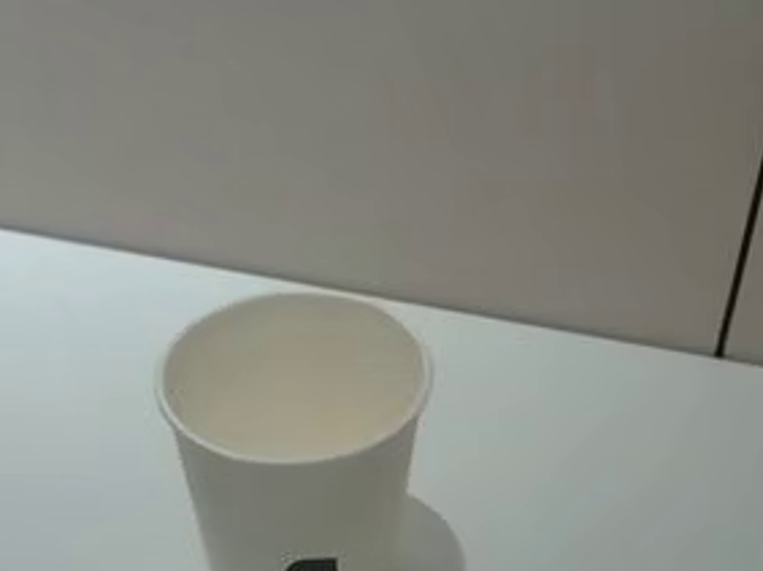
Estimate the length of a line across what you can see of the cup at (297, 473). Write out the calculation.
Actual size ≈ 6.8 cm
Edges: (185, 473), (407, 473)
Size in pixels = 407 - 185 = 222 px
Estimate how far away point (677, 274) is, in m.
0.532
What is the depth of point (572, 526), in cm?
45.8
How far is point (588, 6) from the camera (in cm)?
46.8
